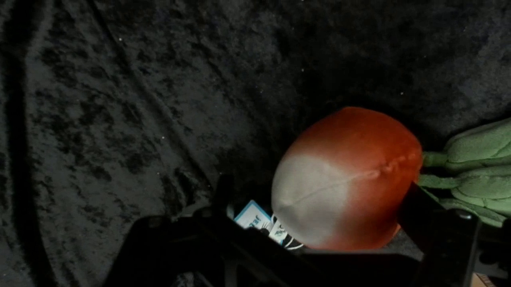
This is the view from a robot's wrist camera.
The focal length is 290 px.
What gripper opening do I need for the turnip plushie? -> I'd estimate 0.061 meters.
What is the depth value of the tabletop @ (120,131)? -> 0.186 meters or so.
